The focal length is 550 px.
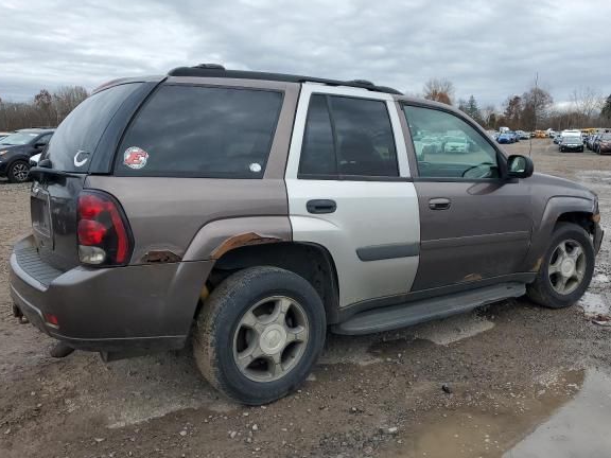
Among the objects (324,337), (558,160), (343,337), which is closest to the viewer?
(324,337)

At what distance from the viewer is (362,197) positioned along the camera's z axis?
3.43 metres

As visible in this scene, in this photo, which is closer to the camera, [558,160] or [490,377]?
[490,377]

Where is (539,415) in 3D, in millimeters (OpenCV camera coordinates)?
(1354, 1077, 3145)

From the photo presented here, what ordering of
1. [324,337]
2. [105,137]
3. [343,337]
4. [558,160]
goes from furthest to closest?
[558,160], [343,337], [324,337], [105,137]

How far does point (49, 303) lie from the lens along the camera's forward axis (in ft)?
9.18

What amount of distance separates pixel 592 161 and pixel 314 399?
108 ft

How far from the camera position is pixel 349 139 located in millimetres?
3540

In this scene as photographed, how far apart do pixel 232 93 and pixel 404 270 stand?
162 cm

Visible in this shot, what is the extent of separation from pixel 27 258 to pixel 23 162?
1396 cm

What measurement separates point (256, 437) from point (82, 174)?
1652 millimetres

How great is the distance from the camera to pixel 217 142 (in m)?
3.08

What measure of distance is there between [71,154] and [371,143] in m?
1.85

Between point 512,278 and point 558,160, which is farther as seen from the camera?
point 558,160

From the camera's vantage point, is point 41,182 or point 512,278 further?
point 512,278

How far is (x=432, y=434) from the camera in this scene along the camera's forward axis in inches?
116

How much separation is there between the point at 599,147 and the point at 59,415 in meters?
43.1

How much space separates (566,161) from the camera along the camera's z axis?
31978 millimetres

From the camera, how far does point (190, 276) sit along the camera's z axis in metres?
2.87

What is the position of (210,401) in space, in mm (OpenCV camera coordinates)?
(-569, 1034, 3282)

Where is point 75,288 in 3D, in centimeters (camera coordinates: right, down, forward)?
(-113, 30, 271)

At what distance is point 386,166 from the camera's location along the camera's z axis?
3658 millimetres

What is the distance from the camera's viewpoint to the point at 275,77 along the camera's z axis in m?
3.41
